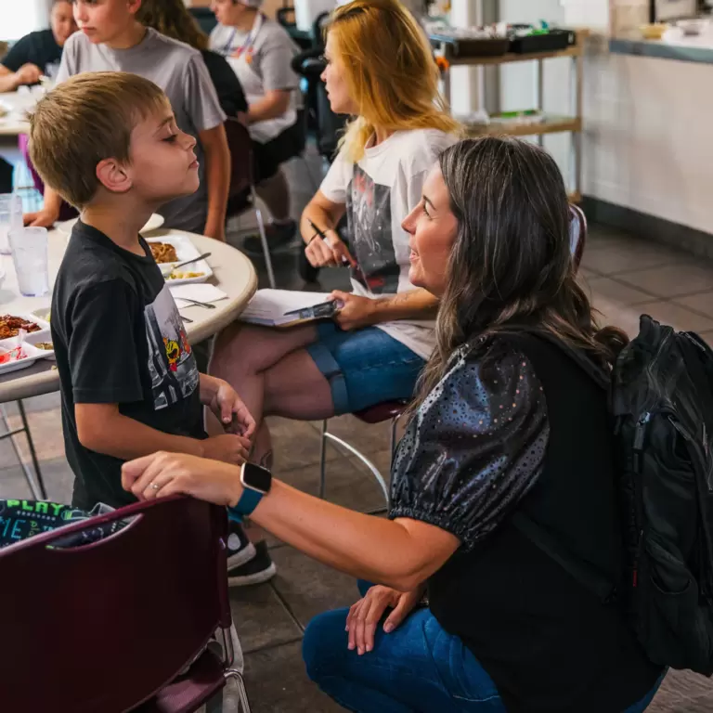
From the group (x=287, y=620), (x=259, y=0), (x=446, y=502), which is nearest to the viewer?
(x=446, y=502)

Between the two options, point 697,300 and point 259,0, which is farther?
point 259,0

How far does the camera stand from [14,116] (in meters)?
4.20

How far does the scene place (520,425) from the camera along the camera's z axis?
1.15 metres

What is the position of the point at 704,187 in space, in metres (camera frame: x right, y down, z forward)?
(1.64, -0.79, 4.66)

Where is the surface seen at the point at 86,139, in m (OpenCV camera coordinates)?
(-0.43, -0.34, 1.56)

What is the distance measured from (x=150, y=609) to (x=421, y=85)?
1585 mm

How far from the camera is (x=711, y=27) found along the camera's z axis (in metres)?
4.67

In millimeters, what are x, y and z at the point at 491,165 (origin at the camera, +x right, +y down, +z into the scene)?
(177, -250, 1302)

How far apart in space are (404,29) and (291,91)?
2722 mm

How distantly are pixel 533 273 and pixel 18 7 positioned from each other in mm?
9280

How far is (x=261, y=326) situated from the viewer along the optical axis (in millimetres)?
2250

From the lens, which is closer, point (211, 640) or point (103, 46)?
point (211, 640)

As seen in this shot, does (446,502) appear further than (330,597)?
No

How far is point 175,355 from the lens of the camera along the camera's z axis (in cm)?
163

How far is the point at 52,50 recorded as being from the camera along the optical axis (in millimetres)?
5090

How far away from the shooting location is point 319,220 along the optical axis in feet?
8.79

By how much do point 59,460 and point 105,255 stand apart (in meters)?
1.81

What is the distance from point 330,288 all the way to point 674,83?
1916 mm

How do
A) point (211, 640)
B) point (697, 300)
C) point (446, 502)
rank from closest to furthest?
point (446, 502)
point (211, 640)
point (697, 300)

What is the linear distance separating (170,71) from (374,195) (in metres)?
1.03

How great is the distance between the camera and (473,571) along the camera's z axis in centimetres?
126

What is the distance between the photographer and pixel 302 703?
2.01 m
